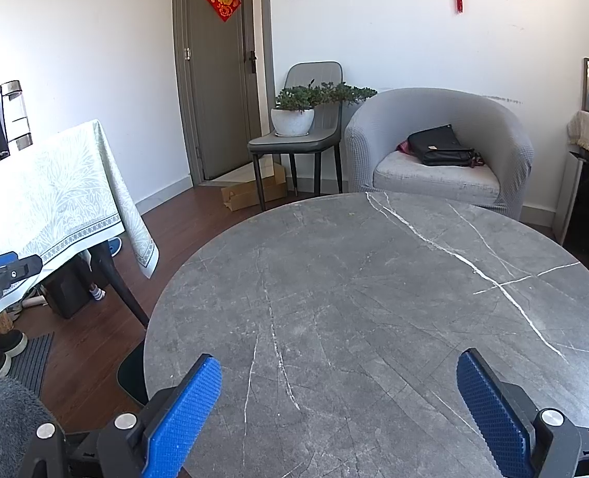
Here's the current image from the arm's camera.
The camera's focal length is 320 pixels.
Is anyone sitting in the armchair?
No, nobody is sitting there.
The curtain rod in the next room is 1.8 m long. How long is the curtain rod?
1.8 m
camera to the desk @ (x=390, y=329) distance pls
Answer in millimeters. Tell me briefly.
Somewhere near 237mm.
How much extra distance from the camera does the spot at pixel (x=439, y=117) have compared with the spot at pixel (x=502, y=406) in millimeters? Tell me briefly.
1307mm farther.
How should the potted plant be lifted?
Hold the pot with both hands, keeping it upright.
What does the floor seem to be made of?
Dark reddish-brown wood
